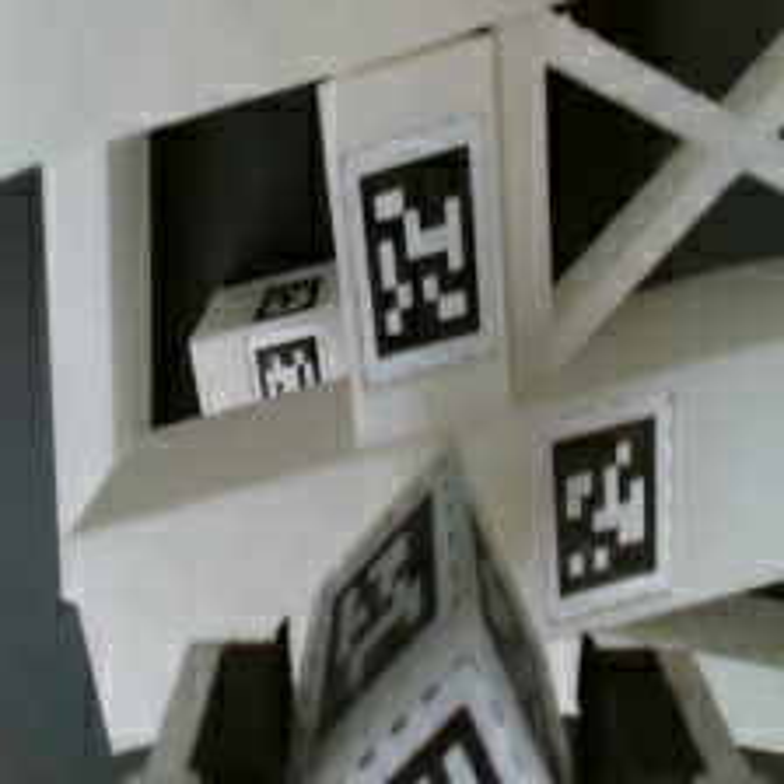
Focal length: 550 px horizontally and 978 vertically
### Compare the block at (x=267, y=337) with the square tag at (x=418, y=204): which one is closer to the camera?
Going with the square tag.

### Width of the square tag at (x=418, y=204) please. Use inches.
Approximately 1 in.

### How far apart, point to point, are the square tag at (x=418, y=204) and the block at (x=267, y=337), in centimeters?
Estimated: 8 cm.

